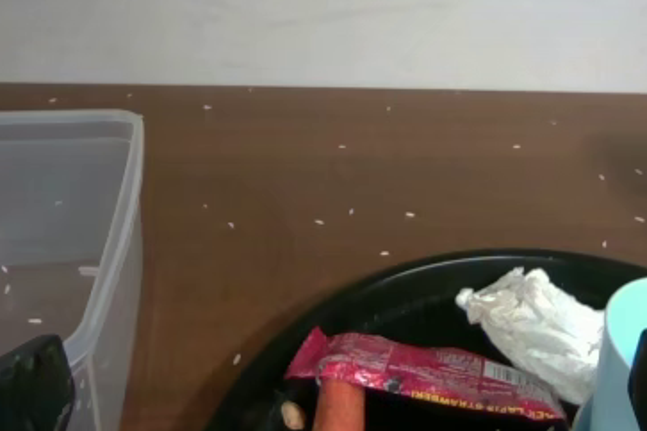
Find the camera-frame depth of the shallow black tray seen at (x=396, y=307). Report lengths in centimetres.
34 cm
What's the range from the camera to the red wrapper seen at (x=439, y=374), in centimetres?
26 cm
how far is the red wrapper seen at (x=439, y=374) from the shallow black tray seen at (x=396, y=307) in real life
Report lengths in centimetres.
8 cm
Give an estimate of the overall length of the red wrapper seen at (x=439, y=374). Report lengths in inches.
5 in
